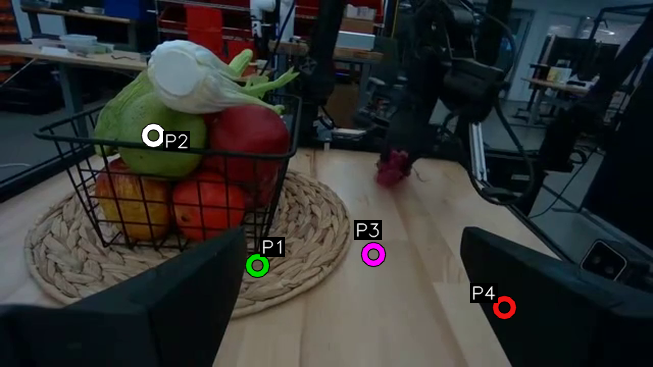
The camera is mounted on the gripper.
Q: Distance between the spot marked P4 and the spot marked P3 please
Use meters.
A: 0.317
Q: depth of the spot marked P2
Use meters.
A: 0.277
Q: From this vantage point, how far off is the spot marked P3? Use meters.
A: 0.398
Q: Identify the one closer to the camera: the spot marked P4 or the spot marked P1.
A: spot marked P4
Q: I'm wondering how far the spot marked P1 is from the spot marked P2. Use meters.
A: 0.158
